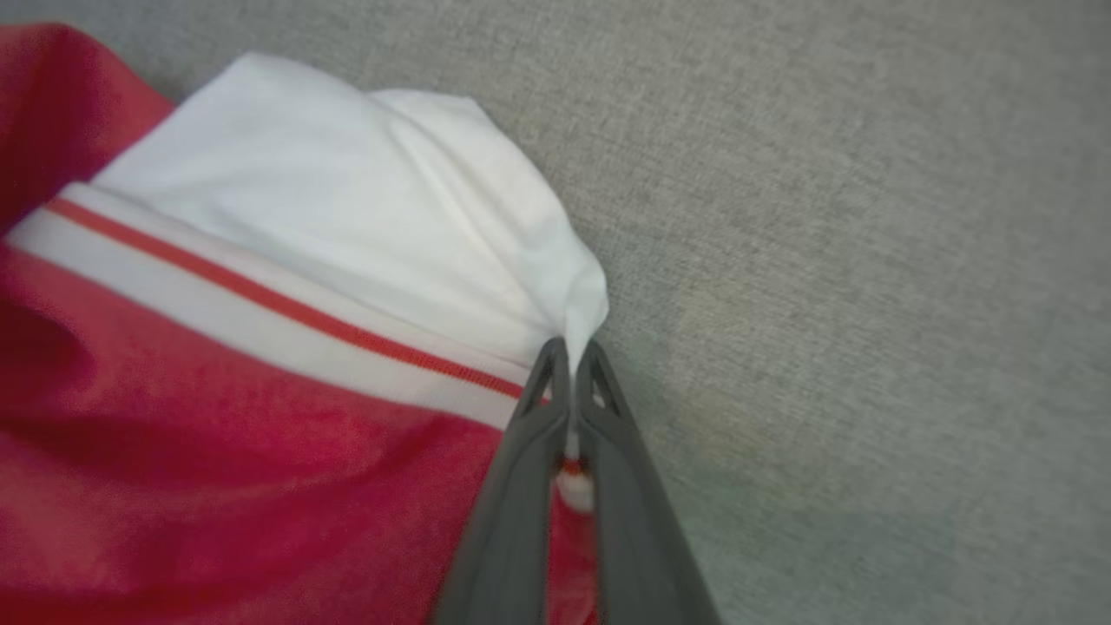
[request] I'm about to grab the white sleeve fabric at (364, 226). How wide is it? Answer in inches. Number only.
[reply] 2.1
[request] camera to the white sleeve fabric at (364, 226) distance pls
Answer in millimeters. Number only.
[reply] 103
